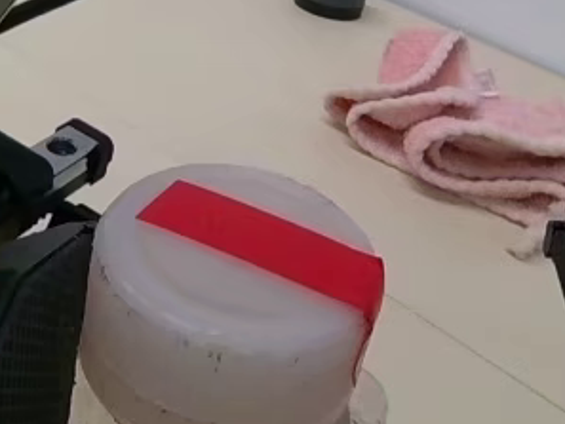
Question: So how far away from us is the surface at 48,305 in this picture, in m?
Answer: 0.082

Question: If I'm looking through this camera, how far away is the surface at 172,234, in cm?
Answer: 10.5

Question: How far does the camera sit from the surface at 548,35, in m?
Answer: 0.650

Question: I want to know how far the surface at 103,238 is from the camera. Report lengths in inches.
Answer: 4.0

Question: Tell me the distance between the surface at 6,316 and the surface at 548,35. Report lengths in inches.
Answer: 25.7

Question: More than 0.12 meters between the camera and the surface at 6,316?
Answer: No

